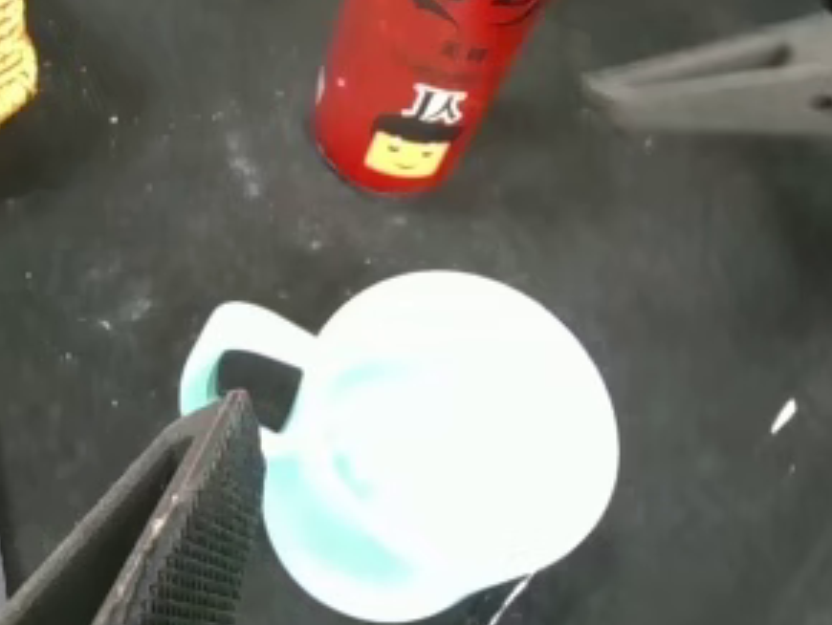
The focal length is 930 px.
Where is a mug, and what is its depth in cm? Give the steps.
Pixel: (431, 445)
Endpoints: (337, 311), (514, 579)
Size in the image = √((514 − 337)² + (579 − 311)²) = 321 px
Physical size ≈ 7.5 cm
Distance = focal length × physical size / size in the image = 930 × 7.5 / 321 = 21.7 cm
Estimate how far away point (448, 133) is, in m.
0.32
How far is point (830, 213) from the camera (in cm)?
45.5
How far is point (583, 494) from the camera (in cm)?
22.8
